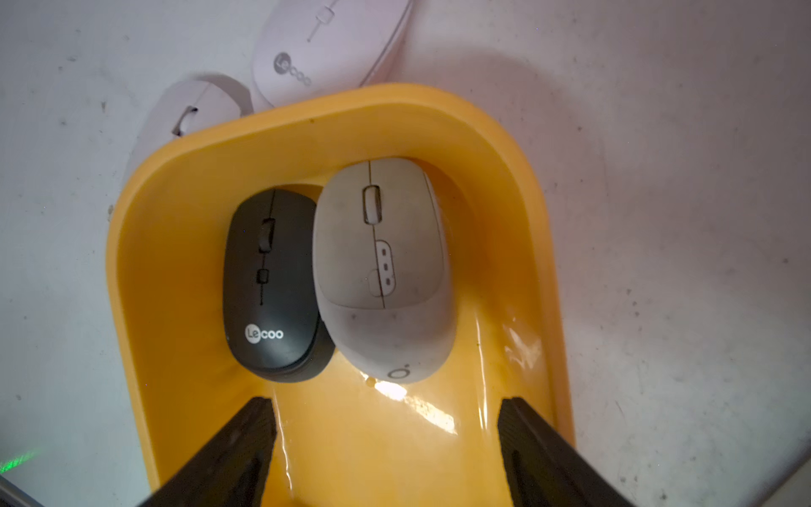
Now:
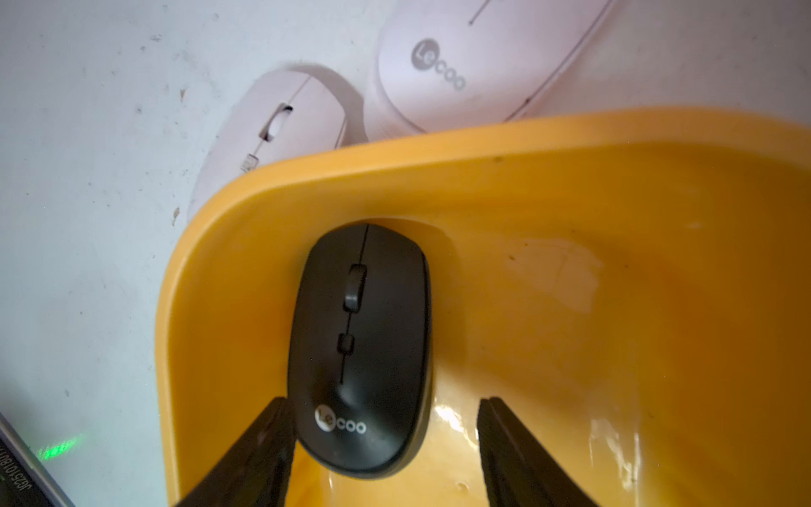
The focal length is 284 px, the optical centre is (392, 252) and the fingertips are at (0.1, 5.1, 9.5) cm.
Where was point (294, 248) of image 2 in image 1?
[218, 215]
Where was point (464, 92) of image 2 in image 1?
[311, 87]
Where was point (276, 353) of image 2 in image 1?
[213, 302]
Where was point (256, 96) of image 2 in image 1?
[167, 102]
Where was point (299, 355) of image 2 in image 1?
[230, 296]
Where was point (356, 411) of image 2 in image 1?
[274, 323]
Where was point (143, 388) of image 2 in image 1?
[99, 372]
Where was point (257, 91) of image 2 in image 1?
[168, 98]
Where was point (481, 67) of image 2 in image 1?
[320, 69]
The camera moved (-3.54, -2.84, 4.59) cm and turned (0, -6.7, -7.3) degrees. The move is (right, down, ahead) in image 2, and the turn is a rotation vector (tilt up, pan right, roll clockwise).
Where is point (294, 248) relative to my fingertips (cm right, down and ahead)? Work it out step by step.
Same point in image 1: (218, 215)
Lens distortion: small
With the camera's turn undone = (218, 215) rotated by (0, 6.7, 7.3) degrees = (266, 199)
Shift in y = 199 - 248 = -49 px
Pixels from centre = 199 - 252 = -53 px
Depth = (focal length * move down - pixels from centre * move ahead) / shift = (284 * (-2.84) - (-53) * 4.59) / (-49) = (-806.56 - (-243.27)) / (-49) = -563.29 / (-49) = 11.5 cm
Right of the camera = (x - centre x) * depth / focal length = (294 - 392) * 11.5 / 284 = -4.0 cm
Down from the camera = (y - centre y) * depth / focal length = (248 - 252) * 11.5 / 284 = -0.2 cm
From the fingertips = (right, down, depth) - fingertips = (-4.0, -0.2, 11.5) - (0.1, 5.1, 9.5) = (-4.1, -5.3, 2.0) cm
Between the fingers? no
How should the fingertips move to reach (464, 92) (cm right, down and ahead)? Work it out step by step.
Same point in image 1: (311, 87)
Lens distortion: small
With the camera's turn undone = (311, 87) rotated by (0, 6.7, 7.3) degrees = (367, 84)
Shift in x = 367 - 464 = -97 px
Pixels from centre = 367 - 392 = -25 px
Depth = (focal length * move right - pixels from centre * move ahead) / shift = (284 * (-3.54) - (-25) * 4.59) / (-97) = (-1005.36 - (-114.75)) / (-97) = -890.61 / (-97) = 9.2 cm
Right of the camera: about 2.3 cm
Down from the camera: about -4.9 cm
From the fingertips = (right, down, depth) - fingertips = (2.3, -4.9, 9.2) - (0.1, 5.1, 9.5) = (2.2, -10.0, -0.3) cm
Between the fingers? no
